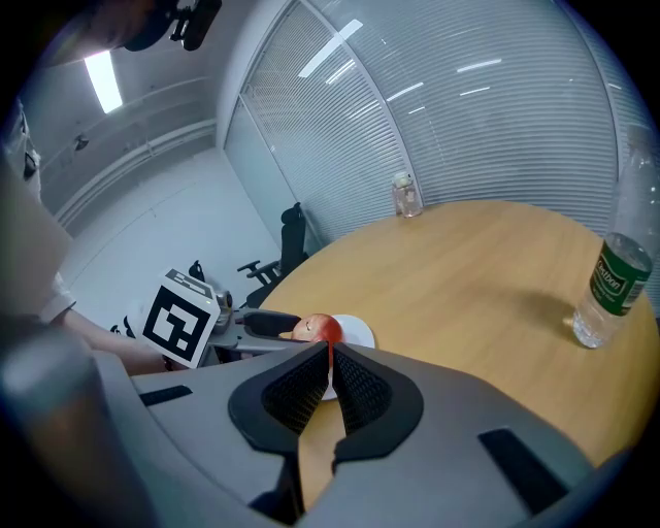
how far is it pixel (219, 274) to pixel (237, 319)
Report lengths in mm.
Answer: The distance is about 2358 millimetres.
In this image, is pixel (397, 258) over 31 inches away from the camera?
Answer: no
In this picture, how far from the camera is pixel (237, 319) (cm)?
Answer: 18.2 centimetres or so.
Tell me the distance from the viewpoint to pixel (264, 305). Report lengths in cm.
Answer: The camera is 48.0 centimetres from pixel (264, 305).
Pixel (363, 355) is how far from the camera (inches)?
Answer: That's 3.2 inches.
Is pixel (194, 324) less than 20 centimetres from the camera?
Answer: yes
